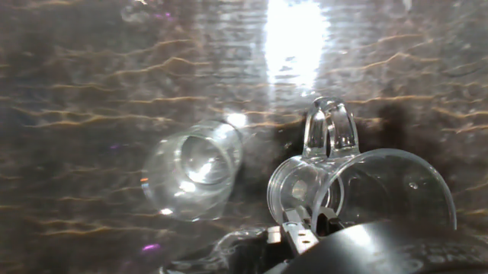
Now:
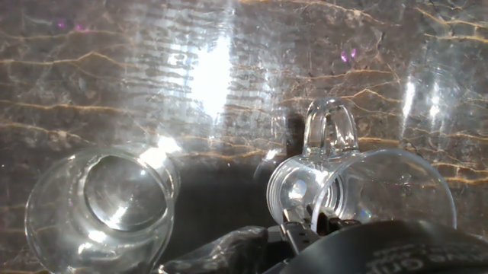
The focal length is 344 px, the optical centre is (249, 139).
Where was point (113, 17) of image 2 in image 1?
[183, 28]
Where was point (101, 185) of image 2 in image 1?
[190, 153]
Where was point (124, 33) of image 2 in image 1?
[193, 39]
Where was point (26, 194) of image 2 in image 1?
[142, 163]
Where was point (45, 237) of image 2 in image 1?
[157, 190]
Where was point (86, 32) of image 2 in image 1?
[167, 43]
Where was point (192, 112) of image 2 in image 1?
[249, 93]
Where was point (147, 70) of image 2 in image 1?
[212, 65]
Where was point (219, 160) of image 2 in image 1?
[272, 128]
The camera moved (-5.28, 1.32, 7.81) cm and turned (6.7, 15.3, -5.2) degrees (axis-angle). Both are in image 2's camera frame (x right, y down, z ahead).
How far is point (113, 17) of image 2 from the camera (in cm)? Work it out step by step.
Same point in image 1: (183, 28)
Lens distortion: small
Without the rotation = (183, 28) rotated by (-6.7, -15.3, 5.2) degrees = (94, 53)
Disparity in y = 53 - 17 = 36 px
Pixels from centre = 53 - 139 = -86 px
Depth = (focal length * move down - pixels from centre * move ahead) / disparity = (344 * 1.32 - (-86) * 7.81) / 36 = (454.08 - (-671.66)) / 36 = 1125.74 / 36 = 31.3 cm
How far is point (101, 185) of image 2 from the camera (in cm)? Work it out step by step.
Same point in image 1: (190, 153)
Lens distortion: small
Without the rotation = (190, 153) rotated by (-6.7, -15.3, 5.2) degrees = (84, 186)
Disparity in x = 84 - 101 = -17 px
Pixels from centre = 84 - 249 = -165 px
Depth = (focal length * move right - pixels from centre * move ahead) / disparity = (344 * (-5.28) - (-165) * 7.81) / (-17) = (-1816.32 - (-1288.65)) / (-17) = -527.67 / (-17) = 31.0 cm
